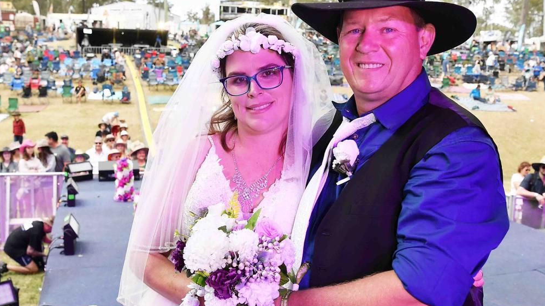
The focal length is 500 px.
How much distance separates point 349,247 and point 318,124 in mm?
886

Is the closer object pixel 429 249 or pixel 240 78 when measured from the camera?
pixel 429 249

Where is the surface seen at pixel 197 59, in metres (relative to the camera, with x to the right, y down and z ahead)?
(-0.37, -0.46, 2.47)

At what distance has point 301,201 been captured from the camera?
205 cm

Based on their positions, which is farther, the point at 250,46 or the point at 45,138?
the point at 45,138

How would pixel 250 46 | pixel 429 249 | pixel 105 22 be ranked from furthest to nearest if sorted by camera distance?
pixel 105 22 > pixel 250 46 > pixel 429 249

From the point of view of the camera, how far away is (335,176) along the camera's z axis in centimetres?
191

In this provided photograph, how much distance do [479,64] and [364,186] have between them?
97.1 feet

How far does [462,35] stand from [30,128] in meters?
17.8

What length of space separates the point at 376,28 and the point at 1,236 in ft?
30.7

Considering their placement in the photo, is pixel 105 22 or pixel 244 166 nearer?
pixel 244 166

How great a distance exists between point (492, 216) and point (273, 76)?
1185 millimetres

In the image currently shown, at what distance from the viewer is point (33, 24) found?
5242 cm

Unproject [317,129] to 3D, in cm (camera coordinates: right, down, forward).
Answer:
(21, -11, 241)

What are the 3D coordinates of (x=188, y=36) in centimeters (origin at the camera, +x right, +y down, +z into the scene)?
(-724, -1004, 4337)

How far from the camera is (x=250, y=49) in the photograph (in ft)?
7.45

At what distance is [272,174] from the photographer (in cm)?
239

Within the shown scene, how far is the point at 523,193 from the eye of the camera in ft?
27.4

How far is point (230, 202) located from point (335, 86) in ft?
65.5

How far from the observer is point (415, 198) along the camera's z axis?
1.52 metres

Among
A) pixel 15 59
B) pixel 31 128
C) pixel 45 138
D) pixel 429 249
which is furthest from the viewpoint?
pixel 15 59

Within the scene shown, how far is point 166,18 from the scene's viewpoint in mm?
46528

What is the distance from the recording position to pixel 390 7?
1834mm
